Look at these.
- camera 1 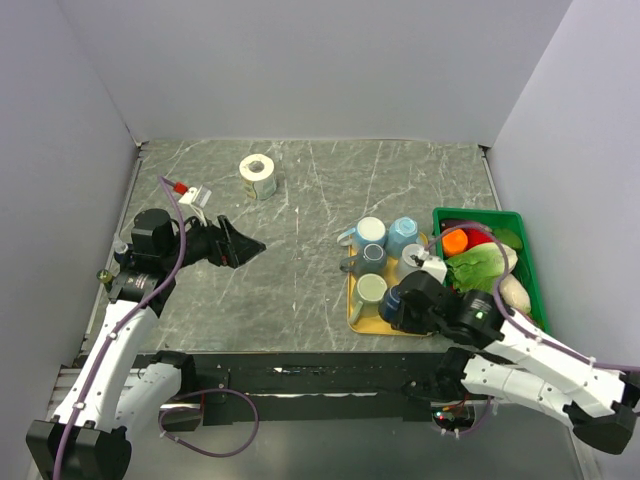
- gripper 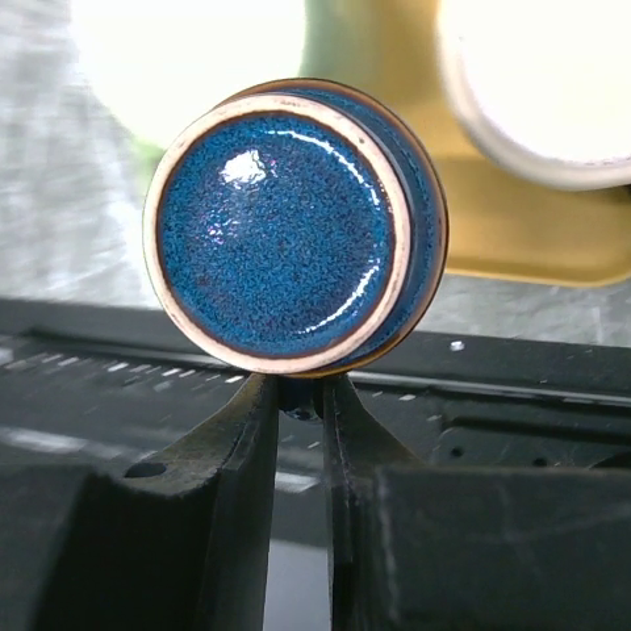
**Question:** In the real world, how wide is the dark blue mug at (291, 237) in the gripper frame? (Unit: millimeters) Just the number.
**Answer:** 59

